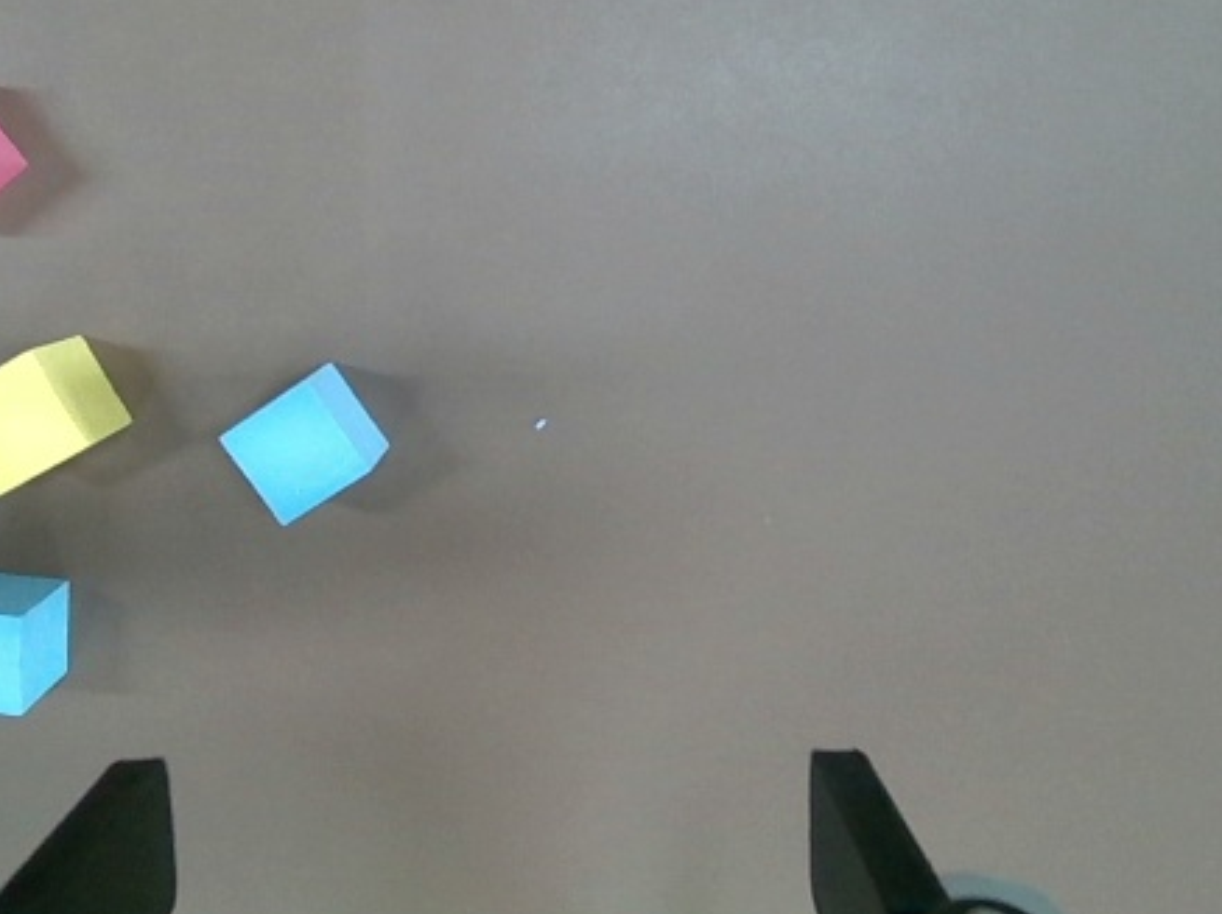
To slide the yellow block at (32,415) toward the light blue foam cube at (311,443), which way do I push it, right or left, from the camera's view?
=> right
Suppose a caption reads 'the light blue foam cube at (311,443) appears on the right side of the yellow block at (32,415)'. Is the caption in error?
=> no
